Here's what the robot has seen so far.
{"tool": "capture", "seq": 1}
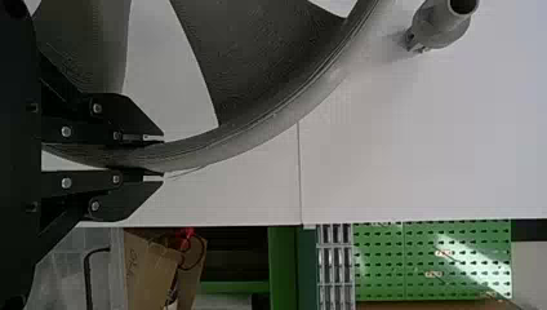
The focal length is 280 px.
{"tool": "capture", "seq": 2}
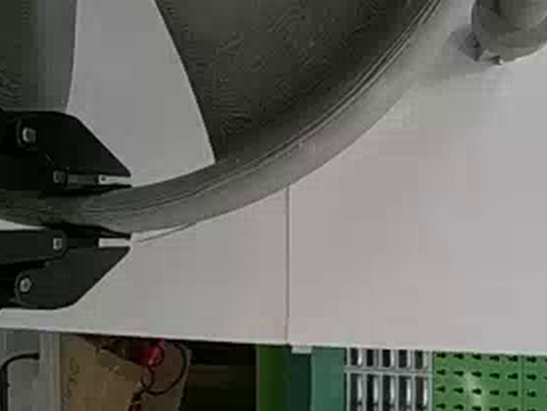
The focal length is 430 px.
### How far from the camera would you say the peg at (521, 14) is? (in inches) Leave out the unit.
12

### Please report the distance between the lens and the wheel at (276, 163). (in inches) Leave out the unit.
5

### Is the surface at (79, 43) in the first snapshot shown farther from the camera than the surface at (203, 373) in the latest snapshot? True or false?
False

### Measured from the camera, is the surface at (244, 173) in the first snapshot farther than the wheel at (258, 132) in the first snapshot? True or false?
True

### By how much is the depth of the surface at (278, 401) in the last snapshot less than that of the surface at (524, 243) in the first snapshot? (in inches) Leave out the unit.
32

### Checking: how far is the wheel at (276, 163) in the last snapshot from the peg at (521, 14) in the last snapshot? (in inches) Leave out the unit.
11

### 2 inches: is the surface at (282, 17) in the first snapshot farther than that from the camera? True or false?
True

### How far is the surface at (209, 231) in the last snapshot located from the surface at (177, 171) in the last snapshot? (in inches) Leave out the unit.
3

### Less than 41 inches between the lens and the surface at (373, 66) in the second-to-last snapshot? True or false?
True

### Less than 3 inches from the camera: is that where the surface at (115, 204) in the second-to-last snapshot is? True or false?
False

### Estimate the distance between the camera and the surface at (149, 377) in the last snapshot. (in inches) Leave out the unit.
37

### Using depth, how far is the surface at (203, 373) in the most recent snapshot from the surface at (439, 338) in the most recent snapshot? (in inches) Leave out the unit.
45

